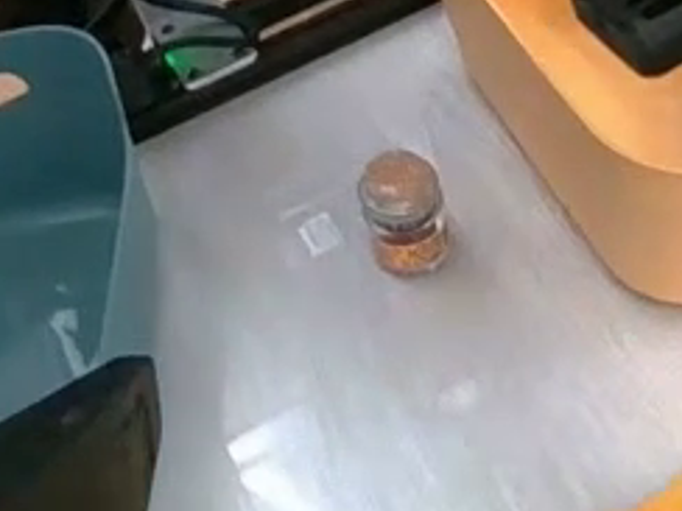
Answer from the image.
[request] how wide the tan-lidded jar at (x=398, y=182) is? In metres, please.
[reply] 0.038
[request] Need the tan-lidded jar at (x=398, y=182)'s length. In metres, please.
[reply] 0.064
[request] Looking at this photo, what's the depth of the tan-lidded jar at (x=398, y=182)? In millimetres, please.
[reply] 432
